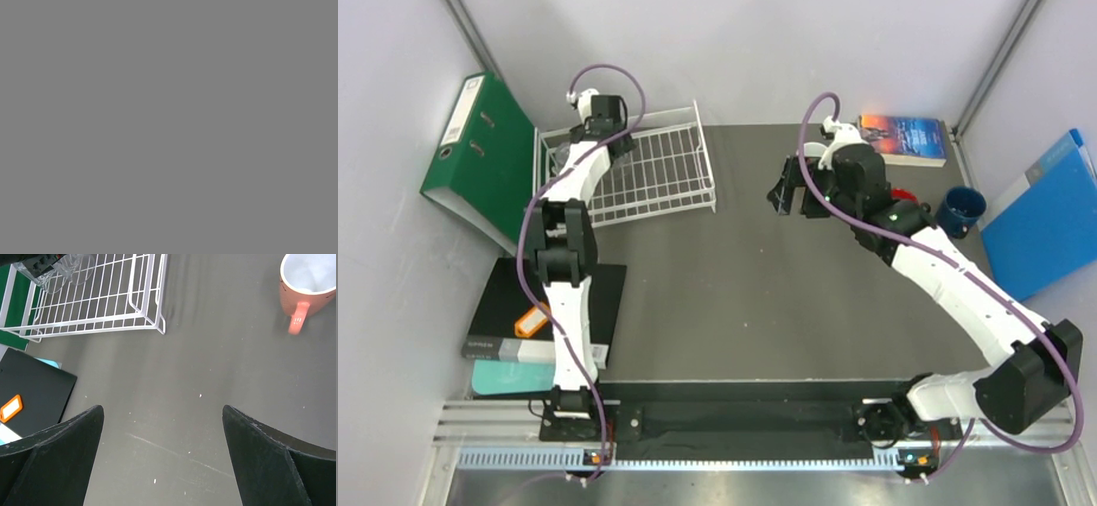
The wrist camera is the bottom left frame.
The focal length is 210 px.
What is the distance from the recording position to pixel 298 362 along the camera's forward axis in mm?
338

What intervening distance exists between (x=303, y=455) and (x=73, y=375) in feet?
1.745

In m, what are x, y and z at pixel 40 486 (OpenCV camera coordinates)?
(-0.046, 0.038, 0.073)

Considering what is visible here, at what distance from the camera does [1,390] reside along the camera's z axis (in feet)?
1.985

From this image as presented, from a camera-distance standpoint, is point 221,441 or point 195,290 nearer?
point 221,441

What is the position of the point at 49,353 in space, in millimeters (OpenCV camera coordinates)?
(-328, -74, 568)

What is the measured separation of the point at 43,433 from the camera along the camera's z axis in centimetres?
9.2

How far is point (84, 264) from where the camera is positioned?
0.526 metres

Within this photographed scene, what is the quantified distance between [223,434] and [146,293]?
10.95 inches

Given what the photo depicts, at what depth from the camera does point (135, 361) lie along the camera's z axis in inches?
18.01

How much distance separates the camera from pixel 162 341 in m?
0.441

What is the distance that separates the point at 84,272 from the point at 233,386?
47.1cm

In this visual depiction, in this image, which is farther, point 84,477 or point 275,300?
point 275,300

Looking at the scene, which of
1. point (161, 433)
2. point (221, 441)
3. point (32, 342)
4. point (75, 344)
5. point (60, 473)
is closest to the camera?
point (60, 473)

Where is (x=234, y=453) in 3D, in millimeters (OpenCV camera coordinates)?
(40, 44, 122)

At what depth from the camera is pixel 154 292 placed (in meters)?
0.463

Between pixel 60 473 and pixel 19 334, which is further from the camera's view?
pixel 19 334

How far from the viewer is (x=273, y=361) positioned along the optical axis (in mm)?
353

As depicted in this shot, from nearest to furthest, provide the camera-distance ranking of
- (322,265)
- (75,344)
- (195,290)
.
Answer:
(322,265) → (195,290) → (75,344)

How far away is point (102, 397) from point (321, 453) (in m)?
0.454

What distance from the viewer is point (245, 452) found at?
0.107 metres

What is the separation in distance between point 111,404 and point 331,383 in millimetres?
408

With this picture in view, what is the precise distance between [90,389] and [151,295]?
26.0 centimetres
